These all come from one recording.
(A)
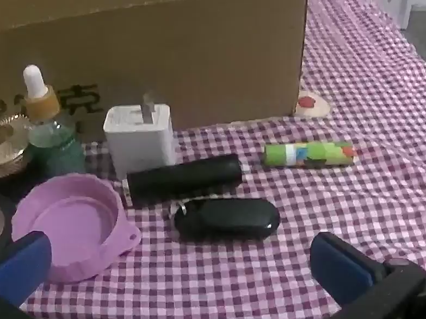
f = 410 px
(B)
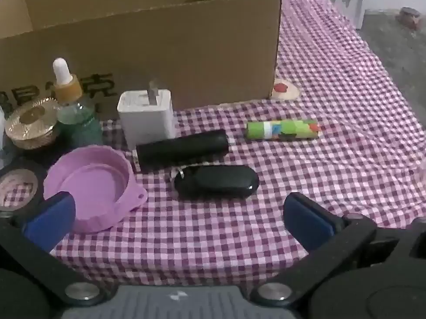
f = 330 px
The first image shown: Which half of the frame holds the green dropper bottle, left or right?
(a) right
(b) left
(b)

